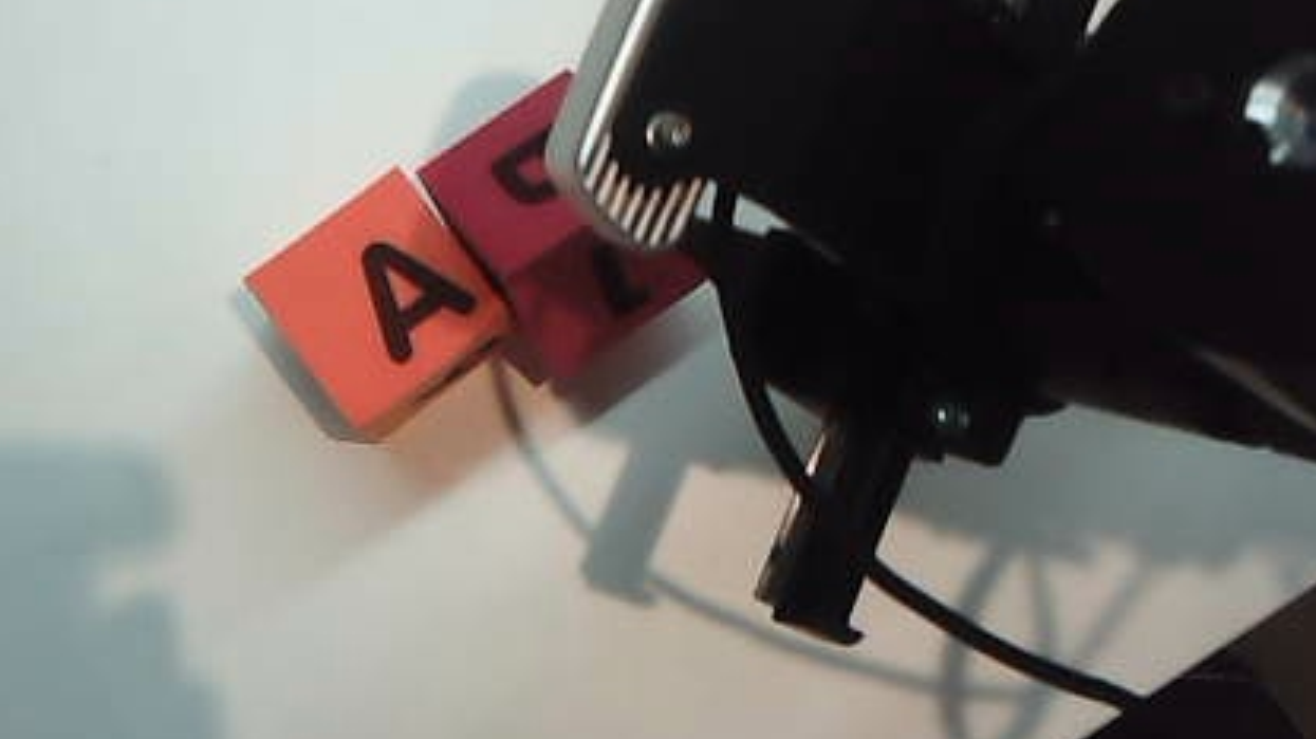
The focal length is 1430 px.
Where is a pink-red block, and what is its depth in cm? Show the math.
Position in the image: (578, 293)
Opposite edges: (483, 127), (621, 336)
Size in the image = √((621 - 483)² + (336 - 127)²) = 250 px
Real size ≈ 6.7 cm
Depth = focal length × real size / size in the image = 1430 × 6.7 / 250 = 38.3 cm
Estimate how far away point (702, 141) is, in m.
0.23
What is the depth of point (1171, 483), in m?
0.42
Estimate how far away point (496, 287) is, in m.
0.38
